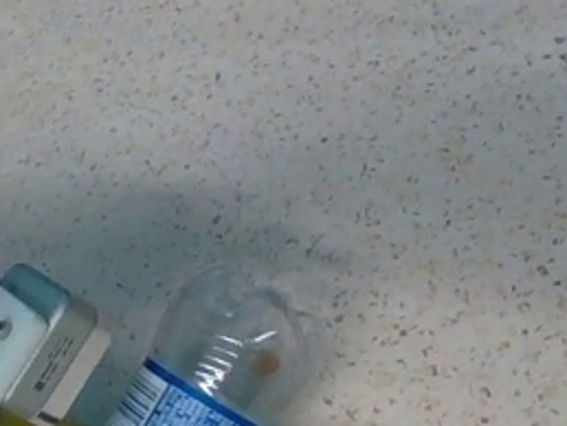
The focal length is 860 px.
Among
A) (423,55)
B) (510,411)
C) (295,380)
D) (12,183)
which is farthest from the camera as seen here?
(12,183)

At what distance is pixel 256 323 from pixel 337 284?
2.22 inches

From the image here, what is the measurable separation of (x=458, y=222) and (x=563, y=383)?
79 millimetres

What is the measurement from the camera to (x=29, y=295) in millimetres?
261

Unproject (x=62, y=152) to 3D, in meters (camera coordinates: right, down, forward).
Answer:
(-0.123, -0.033, 0.477)

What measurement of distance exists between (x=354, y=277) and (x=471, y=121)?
0.083m

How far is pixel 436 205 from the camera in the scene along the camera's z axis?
0.363 meters

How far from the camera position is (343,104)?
408 millimetres

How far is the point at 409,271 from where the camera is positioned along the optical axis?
35.5cm

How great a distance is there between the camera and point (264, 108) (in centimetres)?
42.7

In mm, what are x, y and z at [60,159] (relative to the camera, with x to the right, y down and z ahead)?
(-124, -29, 477)

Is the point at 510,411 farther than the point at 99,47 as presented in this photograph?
No

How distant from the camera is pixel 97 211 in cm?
44.6

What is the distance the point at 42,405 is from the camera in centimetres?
27.7

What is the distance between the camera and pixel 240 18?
46.3 cm

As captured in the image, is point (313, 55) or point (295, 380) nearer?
point (295, 380)

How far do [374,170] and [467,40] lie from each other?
2.85 inches

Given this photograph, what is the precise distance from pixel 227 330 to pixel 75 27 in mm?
274

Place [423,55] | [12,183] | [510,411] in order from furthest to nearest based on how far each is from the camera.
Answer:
[12,183] → [423,55] → [510,411]

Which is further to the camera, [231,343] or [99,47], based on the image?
[99,47]

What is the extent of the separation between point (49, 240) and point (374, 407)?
0.681 feet

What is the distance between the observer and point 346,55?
1.378 feet

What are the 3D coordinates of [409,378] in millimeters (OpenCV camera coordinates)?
(49, 65, 333)
